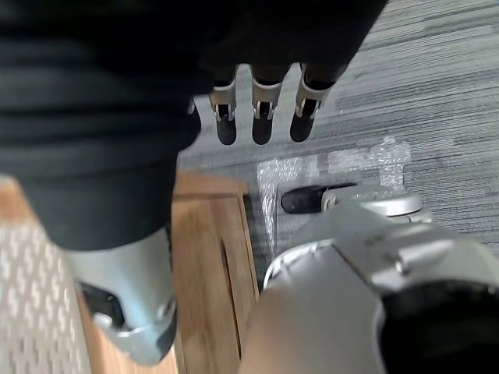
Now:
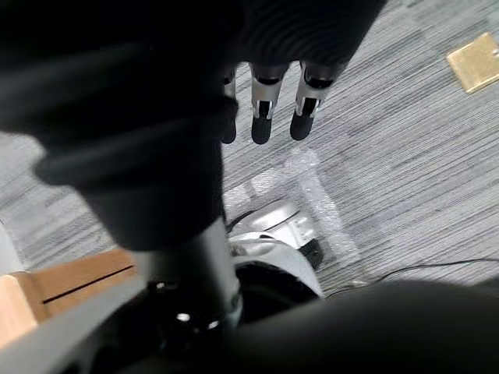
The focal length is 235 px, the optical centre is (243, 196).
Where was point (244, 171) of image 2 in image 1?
[325, 141]
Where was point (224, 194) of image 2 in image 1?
[294, 159]
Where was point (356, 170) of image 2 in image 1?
[448, 182]
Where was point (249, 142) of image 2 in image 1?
[341, 112]
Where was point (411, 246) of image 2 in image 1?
hidden
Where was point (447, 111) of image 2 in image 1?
out of view
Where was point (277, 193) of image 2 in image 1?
[350, 177]
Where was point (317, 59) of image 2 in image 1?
on the gripper
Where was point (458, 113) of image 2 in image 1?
out of view
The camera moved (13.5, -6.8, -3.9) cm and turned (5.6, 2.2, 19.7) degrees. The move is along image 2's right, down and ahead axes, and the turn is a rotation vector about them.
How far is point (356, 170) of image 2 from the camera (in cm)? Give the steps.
Match in image 1: (448, 182)
Lens distortion: small
Corrected for the turn = (448, 182) rotated by (-5.6, -2.2, -19.7) degrees = (418, 141)
Parallax in x = 418 - 356 = 62 px
Pixels from centre = 418 - 243 = 175 px
Depth = (focal length · move right - pixels from centre · move ahead) / parallax = (235 · 13.5 - 175 · (-3.9)) / 62 = (3172.5 - (-682.5)) / 62 = 3855 / 62 = 62.2 cm
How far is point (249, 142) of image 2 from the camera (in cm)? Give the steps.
Match in image 1: (341, 112)
Lens distortion: small
Corrected for the turn = (341, 112) rotated by (-5.6, -2.2, -19.7) degrees = (299, 113)
Parallax in x = 299 - 249 = 50 px
Pixels from centre = 299 - 243 = 56 px
Depth = (focal length · move right - pixels from centre · move ahead) / parallax = (235 · 13.5 - 56 · (-3.9)) / 50 = (3172.5 - (-218.4)) / 50 = 3390.9 / 50 = 67.8 cm
